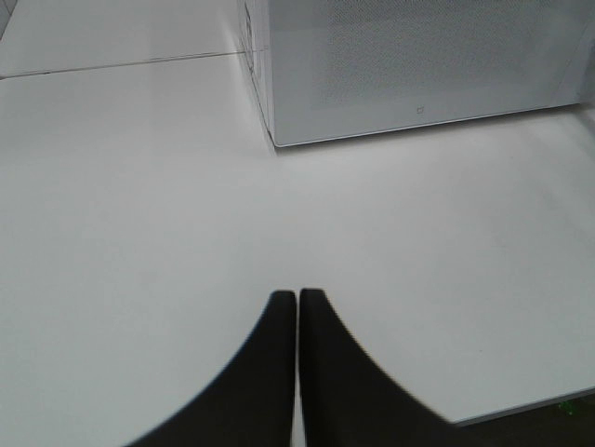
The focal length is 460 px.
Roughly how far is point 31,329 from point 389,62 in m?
0.402

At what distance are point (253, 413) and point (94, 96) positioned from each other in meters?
0.620

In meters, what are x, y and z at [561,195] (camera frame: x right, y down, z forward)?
(0.272, -0.008, 0.474)

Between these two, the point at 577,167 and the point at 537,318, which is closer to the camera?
the point at 537,318

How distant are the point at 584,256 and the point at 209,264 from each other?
343 mm

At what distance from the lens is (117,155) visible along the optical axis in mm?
525

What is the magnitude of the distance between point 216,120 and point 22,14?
452mm

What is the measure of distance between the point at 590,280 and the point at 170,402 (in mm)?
365

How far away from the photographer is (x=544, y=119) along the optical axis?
1.829ft

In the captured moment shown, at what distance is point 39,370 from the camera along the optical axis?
1.172 feet

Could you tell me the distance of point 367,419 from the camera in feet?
0.210

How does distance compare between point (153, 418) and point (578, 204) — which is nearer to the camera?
point (153, 418)

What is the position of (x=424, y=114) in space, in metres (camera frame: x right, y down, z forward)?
(0.145, -0.100, 0.519)

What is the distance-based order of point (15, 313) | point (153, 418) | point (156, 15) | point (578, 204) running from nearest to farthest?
point (153, 418) < point (15, 313) < point (578, 204) < point (156, 15)

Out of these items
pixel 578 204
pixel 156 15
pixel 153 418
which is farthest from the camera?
pixel 156 15

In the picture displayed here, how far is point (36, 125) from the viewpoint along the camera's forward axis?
564mm

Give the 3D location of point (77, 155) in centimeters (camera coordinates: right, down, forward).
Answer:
(-24.9, -5.5, 52.7)

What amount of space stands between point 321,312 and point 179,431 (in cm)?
4.7

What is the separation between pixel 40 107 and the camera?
0.589 meters

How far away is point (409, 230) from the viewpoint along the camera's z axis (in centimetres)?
44.6

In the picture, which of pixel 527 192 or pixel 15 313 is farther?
pixel 527 192

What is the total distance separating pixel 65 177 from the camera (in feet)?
1.650

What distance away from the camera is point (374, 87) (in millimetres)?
478
